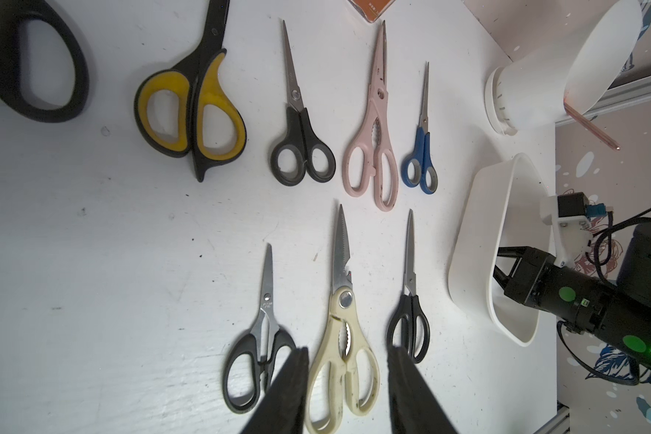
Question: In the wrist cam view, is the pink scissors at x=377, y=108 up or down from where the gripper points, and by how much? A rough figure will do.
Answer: 63 mm up

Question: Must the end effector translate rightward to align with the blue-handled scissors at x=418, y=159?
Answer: yes

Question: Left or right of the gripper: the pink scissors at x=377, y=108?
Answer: right

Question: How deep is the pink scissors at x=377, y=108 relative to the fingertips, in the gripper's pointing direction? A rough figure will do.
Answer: 236 mm

